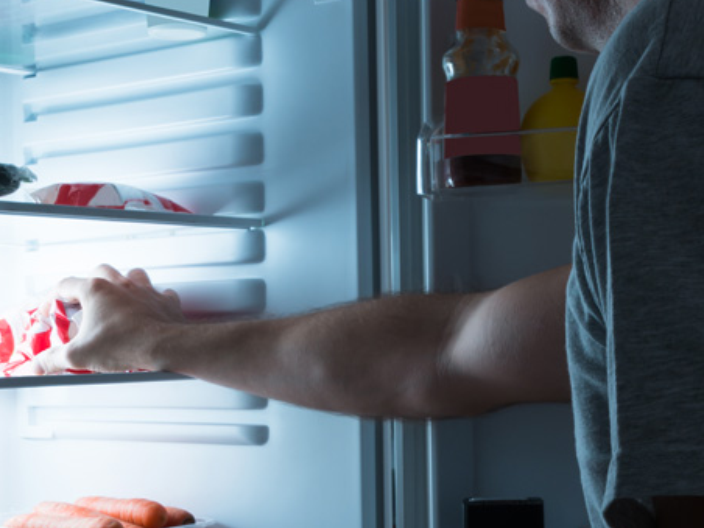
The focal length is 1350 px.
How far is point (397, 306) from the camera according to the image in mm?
1552

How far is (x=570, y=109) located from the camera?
145cm

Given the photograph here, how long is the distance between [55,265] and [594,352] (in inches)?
57.2

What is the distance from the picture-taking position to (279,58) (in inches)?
70.2

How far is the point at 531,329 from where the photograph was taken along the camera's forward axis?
1364 millimetres

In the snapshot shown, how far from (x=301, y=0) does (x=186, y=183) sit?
313mm

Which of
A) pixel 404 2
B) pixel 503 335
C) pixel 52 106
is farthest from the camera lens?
pixel 52 106

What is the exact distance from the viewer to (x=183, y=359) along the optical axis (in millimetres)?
1574

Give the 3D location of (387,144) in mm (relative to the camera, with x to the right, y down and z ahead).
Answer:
(43, -148, 1654)

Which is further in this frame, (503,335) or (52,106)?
(52,106)

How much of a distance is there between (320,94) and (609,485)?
126cm

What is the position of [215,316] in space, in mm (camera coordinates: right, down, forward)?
(-188, 72, 1879)

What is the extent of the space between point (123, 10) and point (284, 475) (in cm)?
63

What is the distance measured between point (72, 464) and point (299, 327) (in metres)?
0.60

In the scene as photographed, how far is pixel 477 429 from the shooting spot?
1.68m

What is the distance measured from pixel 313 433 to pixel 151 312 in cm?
26

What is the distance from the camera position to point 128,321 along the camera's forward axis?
164 cm

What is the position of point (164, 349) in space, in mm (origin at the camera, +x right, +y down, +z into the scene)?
(-217, 99, 1582)

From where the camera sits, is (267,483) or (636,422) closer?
(636,422)

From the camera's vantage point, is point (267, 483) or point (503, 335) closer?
point (503, 335)

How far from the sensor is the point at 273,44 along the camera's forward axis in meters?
1.79

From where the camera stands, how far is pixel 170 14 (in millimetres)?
1663

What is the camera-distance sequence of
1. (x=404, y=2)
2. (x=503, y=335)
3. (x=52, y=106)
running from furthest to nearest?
(x=52, y=106), (x=404, y=2), (x=503, y=335)
